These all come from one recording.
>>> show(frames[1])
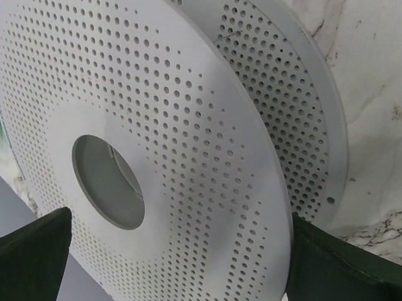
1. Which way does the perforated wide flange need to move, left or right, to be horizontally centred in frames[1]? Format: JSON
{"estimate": "right"}
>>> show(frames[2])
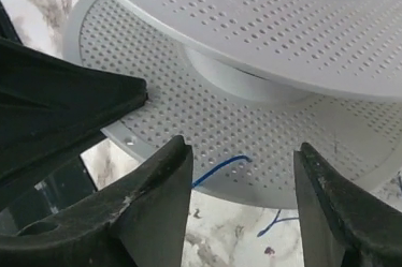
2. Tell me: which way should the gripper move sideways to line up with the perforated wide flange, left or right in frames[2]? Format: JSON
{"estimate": "right"}
